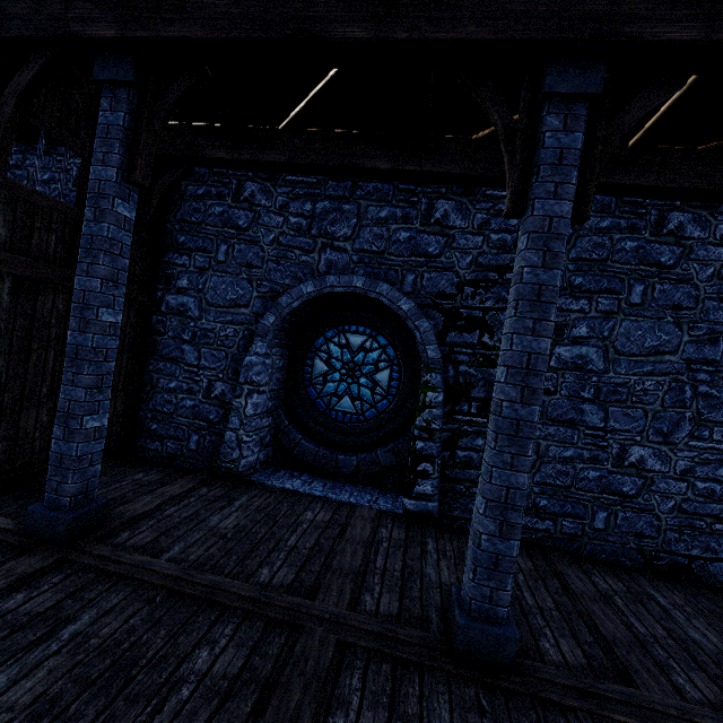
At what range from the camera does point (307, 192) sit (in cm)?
650

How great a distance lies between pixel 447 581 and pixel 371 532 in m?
1.32

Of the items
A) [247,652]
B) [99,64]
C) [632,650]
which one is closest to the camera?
[247,652]

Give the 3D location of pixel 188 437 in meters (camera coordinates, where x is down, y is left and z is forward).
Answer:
(1.44, 3.27, 6.81)

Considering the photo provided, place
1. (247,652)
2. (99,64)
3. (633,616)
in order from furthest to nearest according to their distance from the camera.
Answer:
(633,616)
(99,64)
(247,652)

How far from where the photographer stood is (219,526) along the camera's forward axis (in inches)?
192

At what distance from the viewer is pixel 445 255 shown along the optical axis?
20.0 ft

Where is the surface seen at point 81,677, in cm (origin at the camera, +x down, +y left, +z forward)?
(226, 200, 259)

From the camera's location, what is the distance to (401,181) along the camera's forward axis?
5734mm

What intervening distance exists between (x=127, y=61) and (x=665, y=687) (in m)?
8.11

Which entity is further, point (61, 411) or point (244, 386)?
point (244, 386)

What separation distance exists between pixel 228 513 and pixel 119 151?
4768mm

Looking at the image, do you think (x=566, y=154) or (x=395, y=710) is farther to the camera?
(x=566, y=154)

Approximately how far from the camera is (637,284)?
5.61 meters

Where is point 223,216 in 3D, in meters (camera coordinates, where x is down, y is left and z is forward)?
(-2.71, 2.59, 6.76)

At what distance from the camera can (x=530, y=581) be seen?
15.5 feet

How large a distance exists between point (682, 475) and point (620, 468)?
2.80 ft

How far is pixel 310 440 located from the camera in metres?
7.51

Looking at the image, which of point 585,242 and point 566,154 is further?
point 585,242

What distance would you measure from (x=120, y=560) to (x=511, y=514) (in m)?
4.03

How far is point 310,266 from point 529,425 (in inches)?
183

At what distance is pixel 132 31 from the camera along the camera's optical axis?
368cm

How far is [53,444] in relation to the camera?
4.04m
